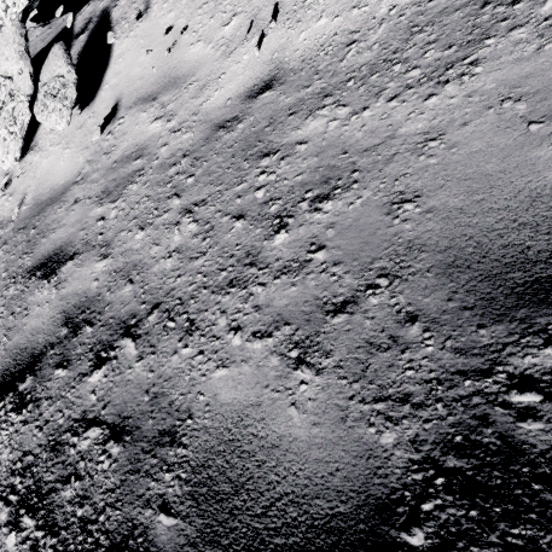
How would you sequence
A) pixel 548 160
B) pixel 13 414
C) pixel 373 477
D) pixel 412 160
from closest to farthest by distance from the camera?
pixel 373 477 < pixel 548 160 < pixel 412 160 < pixel 13 414

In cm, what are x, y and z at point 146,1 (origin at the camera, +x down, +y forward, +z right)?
(-332, 473, -158)

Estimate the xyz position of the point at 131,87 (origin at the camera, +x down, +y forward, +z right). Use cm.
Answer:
(-200, 410, -155)

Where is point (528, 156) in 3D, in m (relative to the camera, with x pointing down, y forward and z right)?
(-0.47, 1.63, 1.00)

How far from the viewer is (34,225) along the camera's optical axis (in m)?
3.88

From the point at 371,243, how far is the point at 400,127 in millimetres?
726

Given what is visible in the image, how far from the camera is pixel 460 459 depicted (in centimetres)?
118

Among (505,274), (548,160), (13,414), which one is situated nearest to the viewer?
(505,274)

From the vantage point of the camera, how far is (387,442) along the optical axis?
129 centimetres

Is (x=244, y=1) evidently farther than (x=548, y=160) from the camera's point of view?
Yes

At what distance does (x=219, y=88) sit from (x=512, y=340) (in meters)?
2.97

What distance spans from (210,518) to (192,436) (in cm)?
34

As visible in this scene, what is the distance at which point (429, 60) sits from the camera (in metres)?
2.24

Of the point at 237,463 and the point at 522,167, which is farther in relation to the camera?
the point at 522,167

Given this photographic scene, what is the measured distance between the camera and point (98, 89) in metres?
4.48

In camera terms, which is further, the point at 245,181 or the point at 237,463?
the point at 245,181

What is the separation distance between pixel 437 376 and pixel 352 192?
1.01 metres

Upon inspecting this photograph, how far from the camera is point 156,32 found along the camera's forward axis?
429cm

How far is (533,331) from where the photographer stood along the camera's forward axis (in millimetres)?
1279

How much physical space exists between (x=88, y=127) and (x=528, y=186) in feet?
14.0

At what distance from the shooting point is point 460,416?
1240 millimetres

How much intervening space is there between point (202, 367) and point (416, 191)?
128cm

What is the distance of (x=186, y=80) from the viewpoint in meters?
3.61
